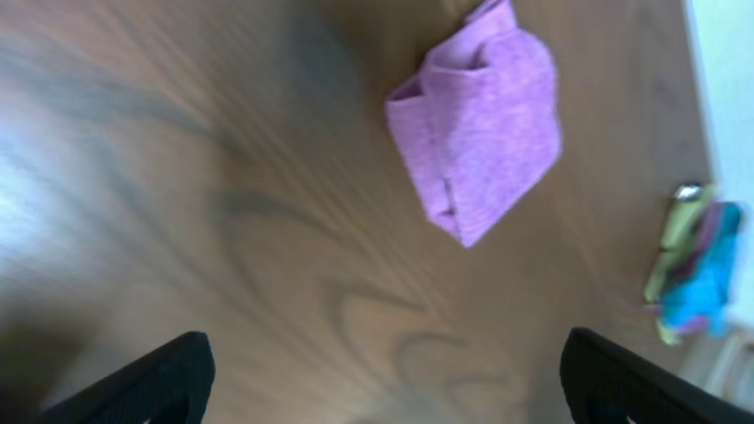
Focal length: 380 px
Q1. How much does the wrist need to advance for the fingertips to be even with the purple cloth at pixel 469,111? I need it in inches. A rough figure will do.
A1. Around 8 in to go.

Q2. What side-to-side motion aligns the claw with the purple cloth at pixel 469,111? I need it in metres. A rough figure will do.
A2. Roughly 0.06 m right.

